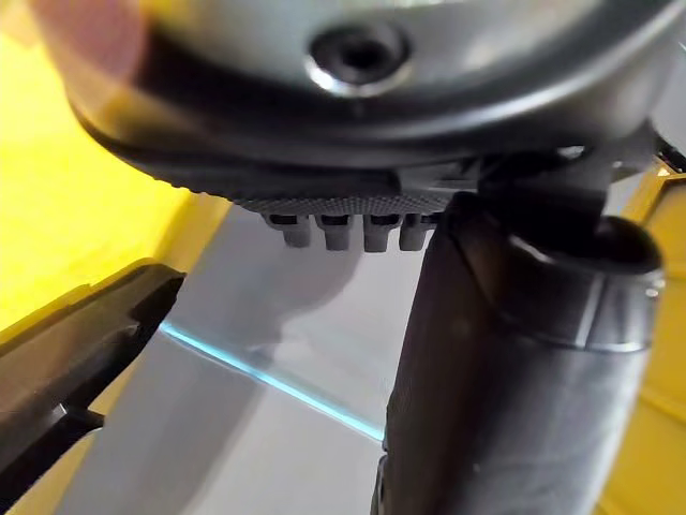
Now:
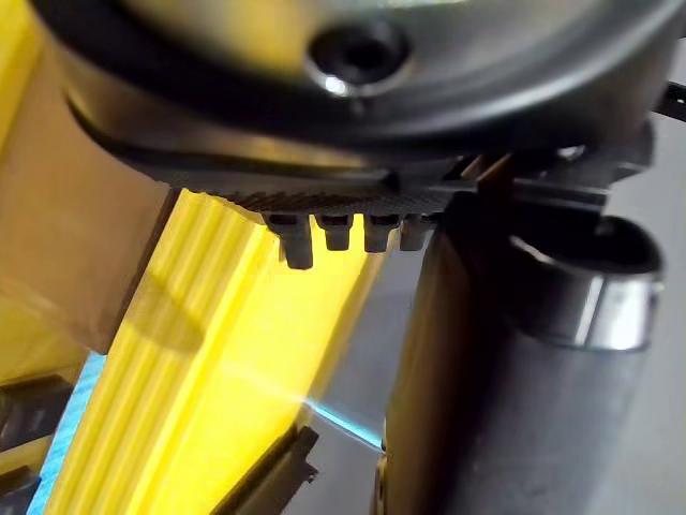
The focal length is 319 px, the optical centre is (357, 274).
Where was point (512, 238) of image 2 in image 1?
on the gripper
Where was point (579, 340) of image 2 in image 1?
moved
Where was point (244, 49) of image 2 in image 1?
moved
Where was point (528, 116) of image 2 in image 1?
on the gripper
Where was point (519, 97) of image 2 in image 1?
moved
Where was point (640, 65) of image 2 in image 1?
on the gripper
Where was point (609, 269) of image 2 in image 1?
on the gripper
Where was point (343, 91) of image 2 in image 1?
moved
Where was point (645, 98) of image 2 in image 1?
on the gripper
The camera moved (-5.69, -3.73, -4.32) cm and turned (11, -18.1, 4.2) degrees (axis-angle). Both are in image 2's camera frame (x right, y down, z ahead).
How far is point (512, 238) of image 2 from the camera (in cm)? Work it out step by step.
Match in image 1: it moves with the camera, so can't triangulate
Depth ≈ 4.6 cm
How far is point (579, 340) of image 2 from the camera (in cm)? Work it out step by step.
Match in image 1: it moved, so can't triangulate
Depth ≈ 4.2 cm
